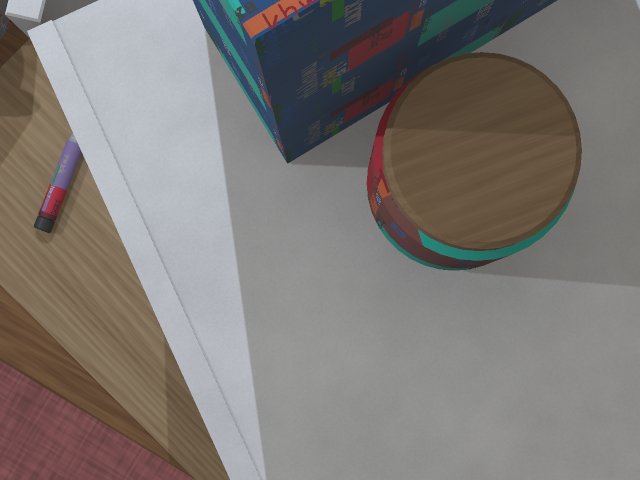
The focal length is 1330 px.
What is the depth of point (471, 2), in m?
0.40
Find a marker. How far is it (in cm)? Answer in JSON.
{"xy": [58, 186], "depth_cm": 93.9}
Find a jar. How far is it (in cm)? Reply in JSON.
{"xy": [473, 161], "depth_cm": 39.9}
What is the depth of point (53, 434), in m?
1.63
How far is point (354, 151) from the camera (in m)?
0.50
